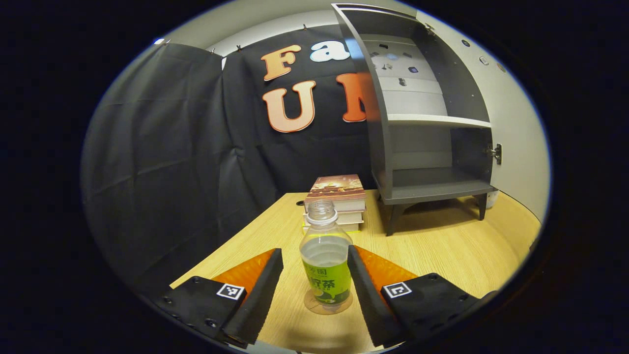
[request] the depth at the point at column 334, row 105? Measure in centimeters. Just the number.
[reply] 65.8
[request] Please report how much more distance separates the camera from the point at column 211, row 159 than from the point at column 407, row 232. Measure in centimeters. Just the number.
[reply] 30.4
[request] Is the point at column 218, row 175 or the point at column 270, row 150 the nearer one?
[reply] point at column 218, row 175
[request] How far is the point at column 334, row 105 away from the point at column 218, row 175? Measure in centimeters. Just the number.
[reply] 69.7
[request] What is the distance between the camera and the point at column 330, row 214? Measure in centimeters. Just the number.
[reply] 15.5
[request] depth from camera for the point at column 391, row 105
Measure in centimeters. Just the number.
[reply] 48.1
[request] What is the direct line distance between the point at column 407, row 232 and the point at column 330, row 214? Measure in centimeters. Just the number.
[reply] 35.5
